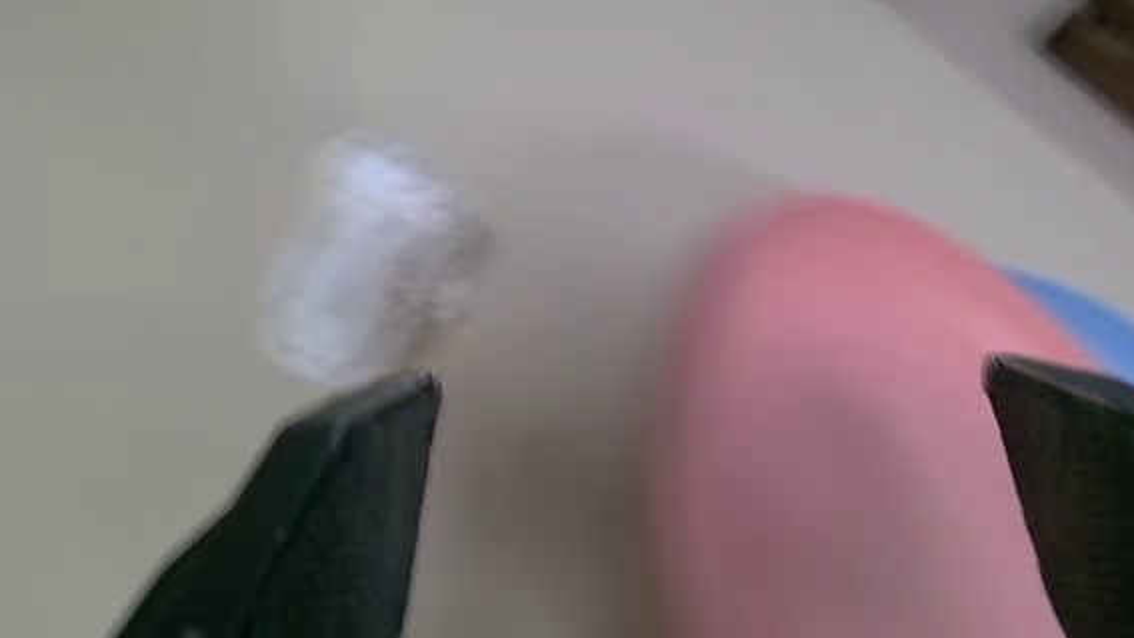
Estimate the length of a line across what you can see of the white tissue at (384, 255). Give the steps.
True size ≈ 5.0 cm
Opposite edges: (328, 385), (423, 168)
Size in pixels = √((423 - 328)² + (385 - 168)²) = 237 px
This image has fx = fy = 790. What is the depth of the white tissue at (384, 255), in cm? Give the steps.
Depth = focal length · true size / size in pixels = 790 · 5.0 / 237 = 16.7 cm
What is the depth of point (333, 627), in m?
0.067
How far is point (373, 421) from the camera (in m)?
0.079
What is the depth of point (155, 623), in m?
0.056
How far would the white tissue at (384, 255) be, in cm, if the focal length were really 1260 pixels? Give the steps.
Depth = focal length · true size / size in pixels = 1260 · 5.0 / 237 = 26.6 cm
